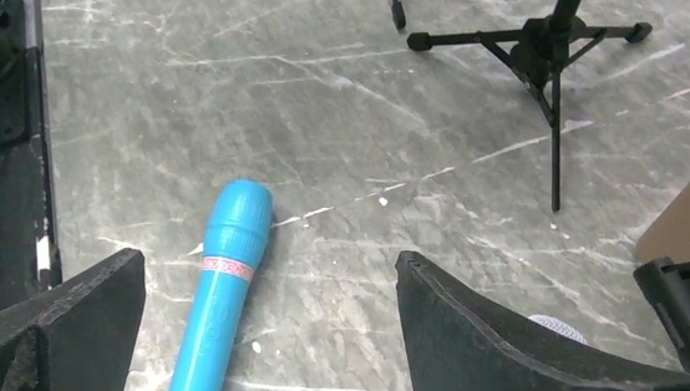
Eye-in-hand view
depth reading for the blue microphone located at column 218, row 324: 35 cm
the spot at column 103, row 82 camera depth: 49 cm
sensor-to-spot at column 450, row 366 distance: 10 cm
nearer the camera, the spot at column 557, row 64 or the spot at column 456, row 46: the spot at column 557, row 64
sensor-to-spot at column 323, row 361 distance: 36 cm
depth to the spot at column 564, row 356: 8 cm
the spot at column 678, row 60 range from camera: 47 cm
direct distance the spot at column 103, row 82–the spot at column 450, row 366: 48 cm
